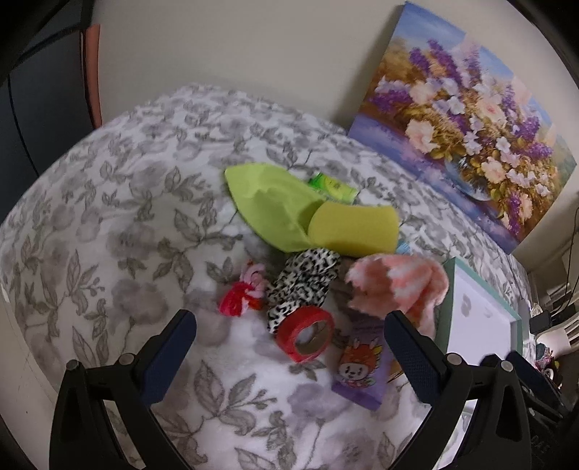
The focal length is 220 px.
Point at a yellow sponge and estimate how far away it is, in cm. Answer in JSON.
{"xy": [353, 230], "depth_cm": 22.7}
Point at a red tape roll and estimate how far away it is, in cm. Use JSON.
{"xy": [304, 317], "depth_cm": 17.8}
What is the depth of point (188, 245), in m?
0.232
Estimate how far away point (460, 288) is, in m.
0.292
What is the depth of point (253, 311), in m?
0.212
